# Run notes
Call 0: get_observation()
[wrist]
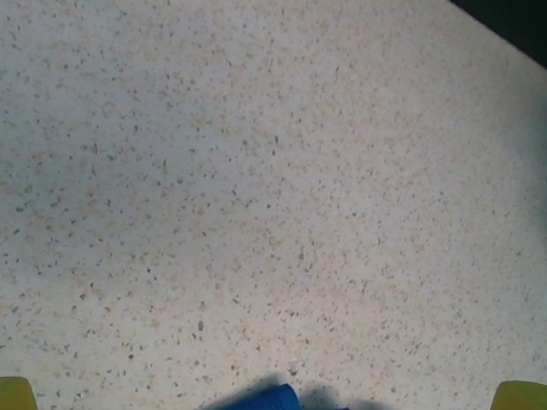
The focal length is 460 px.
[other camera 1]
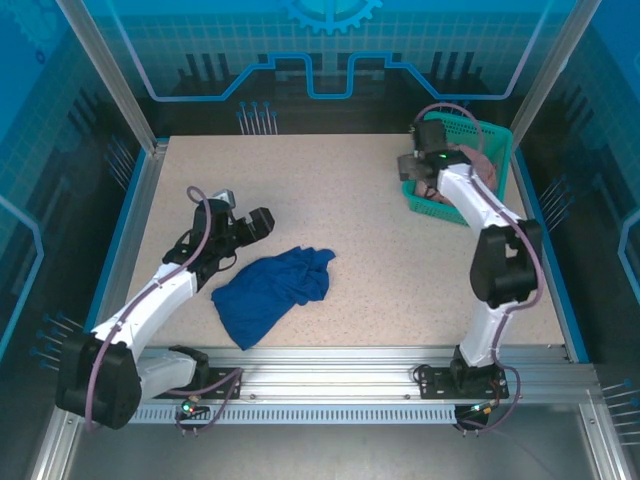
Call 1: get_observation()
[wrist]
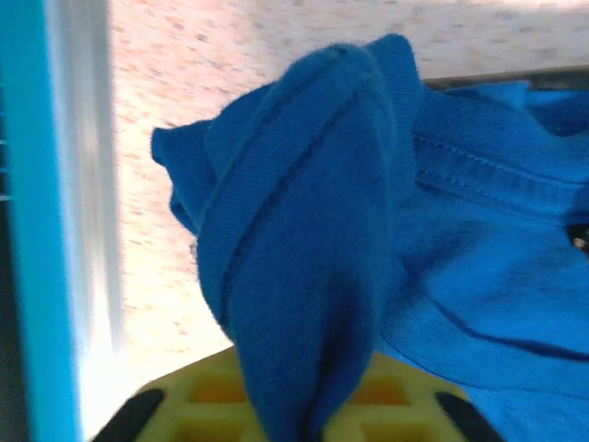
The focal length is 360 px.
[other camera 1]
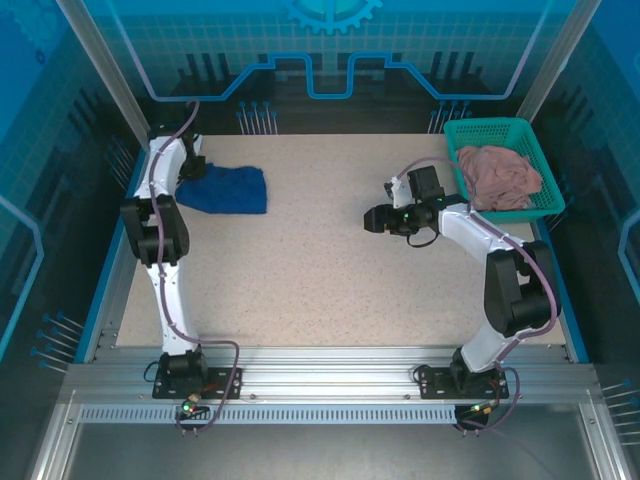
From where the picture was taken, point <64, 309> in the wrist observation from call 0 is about 21 centimeters away.
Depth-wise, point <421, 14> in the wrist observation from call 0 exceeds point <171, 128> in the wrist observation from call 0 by 21 centimeters.
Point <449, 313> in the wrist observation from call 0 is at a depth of 36 centimeters.
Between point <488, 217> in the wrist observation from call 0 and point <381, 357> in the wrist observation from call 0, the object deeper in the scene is point <488, 217> in the wrist observation from call 0.
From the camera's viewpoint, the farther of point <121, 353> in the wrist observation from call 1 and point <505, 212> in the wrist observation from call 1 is point <121, 353> in the wrist observation from call 1.
